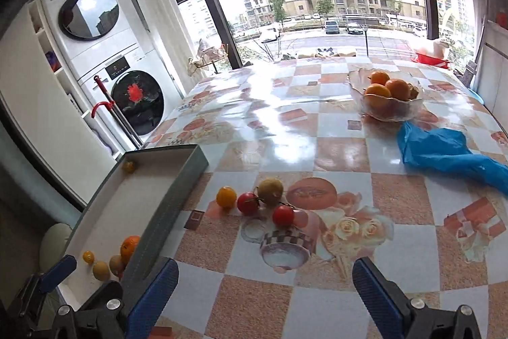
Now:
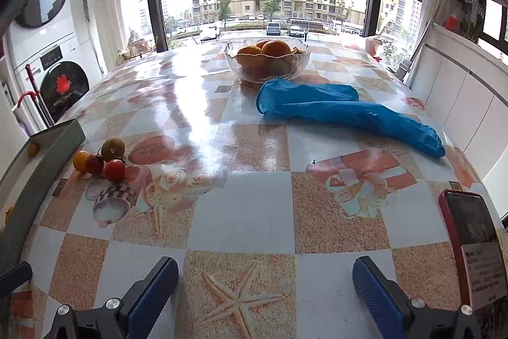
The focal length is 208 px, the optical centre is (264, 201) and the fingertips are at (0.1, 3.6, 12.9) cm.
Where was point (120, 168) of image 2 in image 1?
[290, 214]
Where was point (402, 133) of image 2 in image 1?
[498, 182]
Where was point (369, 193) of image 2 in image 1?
[479, 242]
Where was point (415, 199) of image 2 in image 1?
[504, 244]
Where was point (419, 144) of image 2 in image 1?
out of view
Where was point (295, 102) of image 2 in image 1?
[427, 153]
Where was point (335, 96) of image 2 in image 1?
[452, 144]
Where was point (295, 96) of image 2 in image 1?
[426, 146]
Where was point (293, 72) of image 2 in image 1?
[411, 110]
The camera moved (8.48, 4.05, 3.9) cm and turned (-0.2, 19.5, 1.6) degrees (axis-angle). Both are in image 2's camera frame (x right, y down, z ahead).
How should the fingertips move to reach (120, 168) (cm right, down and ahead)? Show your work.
Match in image 1: (290, 214)
Lens distortion: too large to triangulate
Estimated depth ≈ 14.5 cm
Right of the camera ≈ -12.3 cm
Down from the camera ≈ -2.7 cm
From the fingertips = (right, down, depth) - fingertips = (-12.3, -2.7, 14.5) - (0.1, 3.6, 12.9) = (-12.4, -6.3, 1.6) cm
Would closing now pinch that exact spot? no
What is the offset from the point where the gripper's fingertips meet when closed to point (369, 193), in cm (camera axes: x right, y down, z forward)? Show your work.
Match in image 1: (479, 242)
Lens distortion: too large to triangulate
Estimated depth ≈ 14.2 cm
Right of the camera ≈ 7.9 cm
Down from the camera ≈ -0.5 cm
From the fingertips = (right, down, depth) - fingertips = (7.9, -0.5, 14.2) - (0.1, 3.6, 12.9) = (7.8, -4.1, 1.3) cm
Would closing now pinch that exact spot? no
